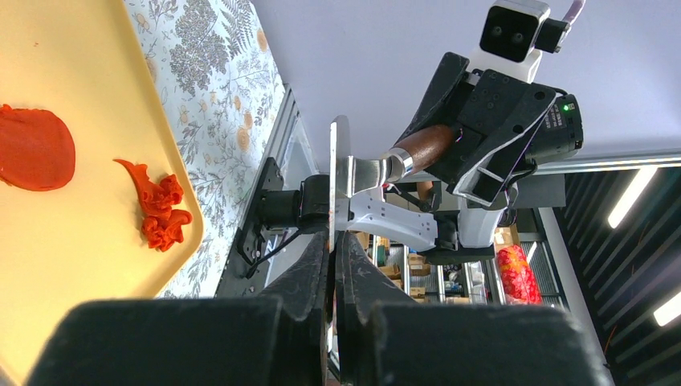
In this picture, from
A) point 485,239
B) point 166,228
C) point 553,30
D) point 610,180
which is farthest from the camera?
point 610,180

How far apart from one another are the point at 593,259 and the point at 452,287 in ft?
4.788

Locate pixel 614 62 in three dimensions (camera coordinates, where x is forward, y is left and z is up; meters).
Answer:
(0.654, -0.523, 0.257)

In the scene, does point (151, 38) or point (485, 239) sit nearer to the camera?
point (151, 38)

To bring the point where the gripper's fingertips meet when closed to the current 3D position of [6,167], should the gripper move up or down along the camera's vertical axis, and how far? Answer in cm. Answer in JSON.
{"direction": "up", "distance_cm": 3.7}

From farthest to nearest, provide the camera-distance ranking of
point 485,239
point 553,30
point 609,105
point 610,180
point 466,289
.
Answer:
1. point 466,289
2. point 610,180
3. point 609,105
4. point 485,239
5. point 553,30

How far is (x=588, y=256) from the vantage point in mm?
3621

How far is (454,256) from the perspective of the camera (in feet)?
2.047

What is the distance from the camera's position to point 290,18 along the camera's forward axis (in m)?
0.647

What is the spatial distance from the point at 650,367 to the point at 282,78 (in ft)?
13.120

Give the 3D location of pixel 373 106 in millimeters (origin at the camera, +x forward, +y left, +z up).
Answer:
(795, -71, 207)

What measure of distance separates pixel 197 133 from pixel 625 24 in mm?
736

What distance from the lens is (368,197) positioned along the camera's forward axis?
564mm

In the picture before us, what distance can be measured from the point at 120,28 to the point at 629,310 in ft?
13.767

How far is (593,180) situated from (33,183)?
168.46 inches

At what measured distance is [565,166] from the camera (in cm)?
83.7

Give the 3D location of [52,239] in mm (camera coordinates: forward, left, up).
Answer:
(249, 211, -31)

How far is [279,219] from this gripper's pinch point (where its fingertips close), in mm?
423

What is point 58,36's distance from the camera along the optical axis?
263mm

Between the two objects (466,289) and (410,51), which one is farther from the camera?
(466,289)

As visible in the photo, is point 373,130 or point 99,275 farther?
point 373,130

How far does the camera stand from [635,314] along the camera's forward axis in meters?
3.084

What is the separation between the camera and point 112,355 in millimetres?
30

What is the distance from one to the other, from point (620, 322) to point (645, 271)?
25.26 inches

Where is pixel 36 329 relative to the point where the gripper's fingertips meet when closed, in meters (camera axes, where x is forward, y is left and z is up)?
(0.086, 0.208, -0.073)

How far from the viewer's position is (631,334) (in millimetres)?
3144

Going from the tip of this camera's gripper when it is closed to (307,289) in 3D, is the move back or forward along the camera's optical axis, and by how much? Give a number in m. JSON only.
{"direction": "back", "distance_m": 0.067}
